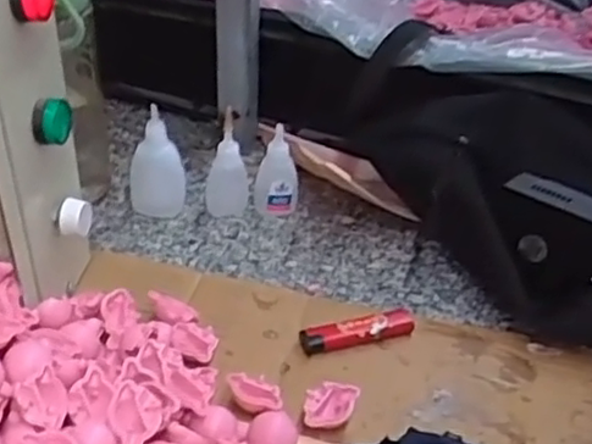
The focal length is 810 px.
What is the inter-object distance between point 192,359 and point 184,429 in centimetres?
7.3

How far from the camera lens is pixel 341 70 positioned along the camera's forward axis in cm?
68.8

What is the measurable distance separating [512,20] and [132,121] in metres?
0.40

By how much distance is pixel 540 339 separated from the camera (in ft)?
1.81

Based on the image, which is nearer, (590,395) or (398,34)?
(590,395)

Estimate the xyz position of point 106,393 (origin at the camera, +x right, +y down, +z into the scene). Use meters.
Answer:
(-0.104, 0.095, 0.435)

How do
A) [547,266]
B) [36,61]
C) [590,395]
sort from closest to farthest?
[36,61] → [590,395] → [547,266]

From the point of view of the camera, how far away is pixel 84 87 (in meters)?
0.64

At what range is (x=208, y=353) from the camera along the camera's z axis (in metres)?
0.50

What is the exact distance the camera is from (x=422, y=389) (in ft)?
1.67

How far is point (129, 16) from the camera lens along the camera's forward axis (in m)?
0.74

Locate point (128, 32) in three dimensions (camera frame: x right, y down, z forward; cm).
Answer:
(-15.7, -17.8, 75.2)

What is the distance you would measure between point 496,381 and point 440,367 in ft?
0.11

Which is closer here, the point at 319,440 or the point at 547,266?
the point at 319,440

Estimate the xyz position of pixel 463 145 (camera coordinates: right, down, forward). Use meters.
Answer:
(0.117, -0.054, 0.599)

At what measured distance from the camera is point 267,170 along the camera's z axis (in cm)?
64.1

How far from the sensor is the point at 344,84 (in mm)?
699

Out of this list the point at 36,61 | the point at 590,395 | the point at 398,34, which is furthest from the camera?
the point at 398,34

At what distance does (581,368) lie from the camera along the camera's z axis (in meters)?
0.53

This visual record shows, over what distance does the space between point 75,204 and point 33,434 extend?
165 millimetres

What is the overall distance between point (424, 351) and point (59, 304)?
235 mm

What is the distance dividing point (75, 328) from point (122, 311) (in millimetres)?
61

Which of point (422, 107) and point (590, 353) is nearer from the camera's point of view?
point (590, 353)
